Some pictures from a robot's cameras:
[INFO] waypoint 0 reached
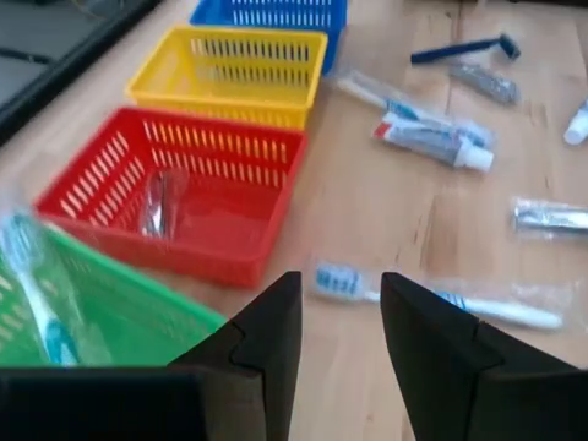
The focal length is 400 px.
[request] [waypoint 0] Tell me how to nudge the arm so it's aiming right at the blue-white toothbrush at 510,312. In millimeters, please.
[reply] Approximately 118 millimeters right and 83 millimeters down.
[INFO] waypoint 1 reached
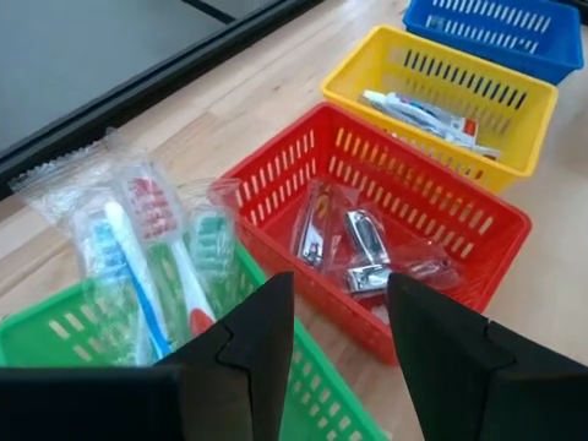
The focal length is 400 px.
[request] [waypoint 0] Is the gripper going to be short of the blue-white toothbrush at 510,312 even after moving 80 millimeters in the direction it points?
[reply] Yes
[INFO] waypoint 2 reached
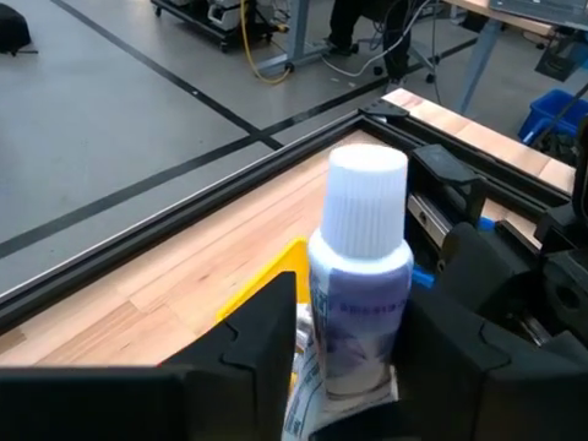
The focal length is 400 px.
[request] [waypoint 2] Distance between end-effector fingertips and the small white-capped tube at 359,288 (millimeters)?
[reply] Roughly 32 millimeters.
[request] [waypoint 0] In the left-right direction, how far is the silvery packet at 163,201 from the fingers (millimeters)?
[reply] 122 millimeters left, more or less.
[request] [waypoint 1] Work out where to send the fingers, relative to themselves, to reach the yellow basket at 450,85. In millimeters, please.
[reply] 112 millimeters right, 52 millimeters up and 264 millimeters forward.
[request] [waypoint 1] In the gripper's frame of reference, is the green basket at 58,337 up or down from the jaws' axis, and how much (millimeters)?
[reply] Offset is 61 millimeters down.
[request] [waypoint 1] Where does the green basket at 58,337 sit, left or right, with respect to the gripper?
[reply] Left, that's it.
